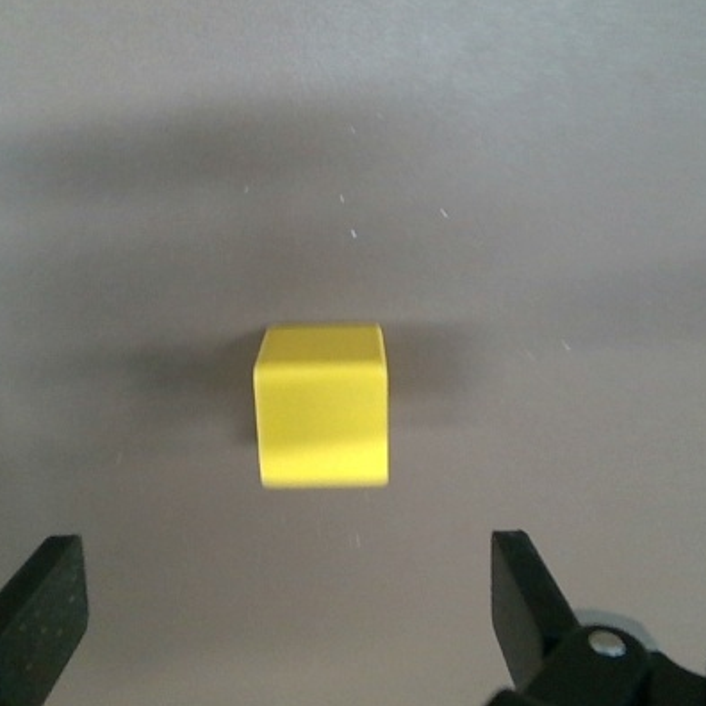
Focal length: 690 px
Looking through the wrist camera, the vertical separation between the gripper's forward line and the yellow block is 0.020 m up.
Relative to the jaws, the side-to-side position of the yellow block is 0.006 m right.
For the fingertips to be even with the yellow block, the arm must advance 0.093 m.
